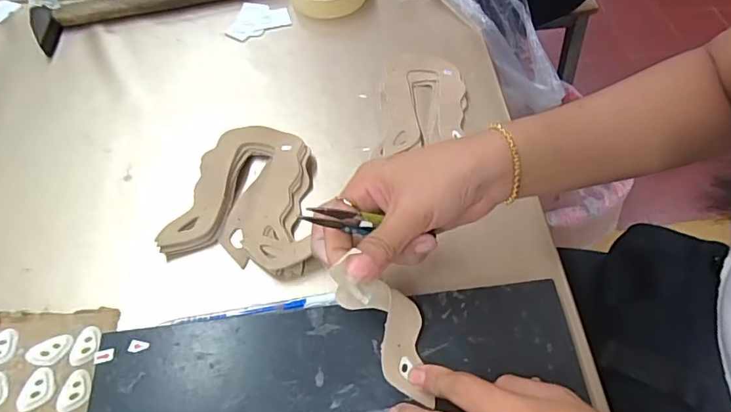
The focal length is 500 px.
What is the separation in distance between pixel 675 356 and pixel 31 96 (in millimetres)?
577

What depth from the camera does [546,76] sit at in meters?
0.642

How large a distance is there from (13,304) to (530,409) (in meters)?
0.358

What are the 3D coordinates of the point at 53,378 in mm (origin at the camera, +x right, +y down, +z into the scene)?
(-196, 108, 342)

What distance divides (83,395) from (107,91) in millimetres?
276

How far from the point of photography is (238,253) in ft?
1.289

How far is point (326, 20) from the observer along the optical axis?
52.6 cm

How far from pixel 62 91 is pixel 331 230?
0.333m

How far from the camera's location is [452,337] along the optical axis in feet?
1.083

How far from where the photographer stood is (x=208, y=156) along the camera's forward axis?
422mm

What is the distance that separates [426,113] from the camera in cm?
45.0

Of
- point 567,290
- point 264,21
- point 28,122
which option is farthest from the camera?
point 264,21

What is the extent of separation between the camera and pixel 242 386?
32.2 cm

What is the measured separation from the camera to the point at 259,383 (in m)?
0.322

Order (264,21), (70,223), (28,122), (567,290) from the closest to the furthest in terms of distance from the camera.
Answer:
1. (567,290)
2. (70,223)
3. (28,122)
4. (264,21)

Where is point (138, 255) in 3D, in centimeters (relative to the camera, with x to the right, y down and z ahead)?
(-16.9, 3.7, 39.6)

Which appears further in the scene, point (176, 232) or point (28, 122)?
point (28, 122)

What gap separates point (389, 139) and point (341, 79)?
8.9cm

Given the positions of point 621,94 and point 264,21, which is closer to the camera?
point 621,94

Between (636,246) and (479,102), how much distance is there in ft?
0.678

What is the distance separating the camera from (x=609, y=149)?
0.326m

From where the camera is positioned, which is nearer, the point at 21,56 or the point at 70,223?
the point at 70,223

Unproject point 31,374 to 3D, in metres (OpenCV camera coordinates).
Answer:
(-0.208, 0.105, 0.340)
